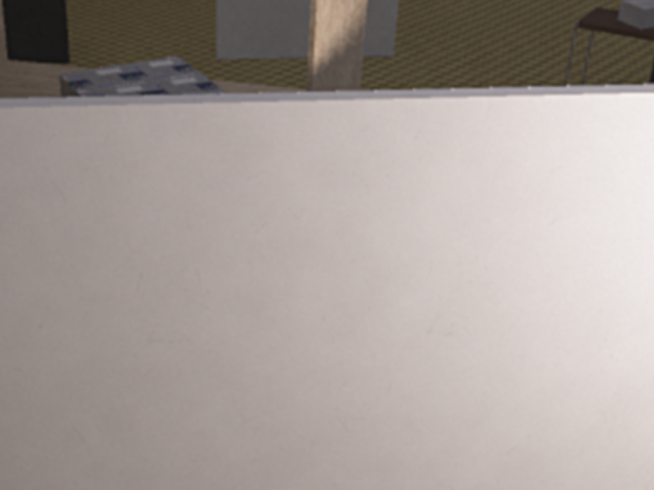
From the camera's point of view, is point [347, 168] more than 0.7 m away? Return a boolean.

true

Determine whether point [372, 226] is located at a distance greater than 0.45 m from the camera. Return a boolean.

true

Point [338, 56] — depth? Report lengths in m. Round it.

Depth: 1.11 m.

Judging by depth only, is point [163, 67] nearer to the viewer than point [136, 432]? Return a boolean.

false

How far away does point [388, 355] sit from the point where this was shot? Report lengths in m. Round it.

That's 1.00 m.

Where along the depth axis is point [628, 469], counting from the camera? Report lengths in m. Round it.

It's roughly 1.11 m from the lens.

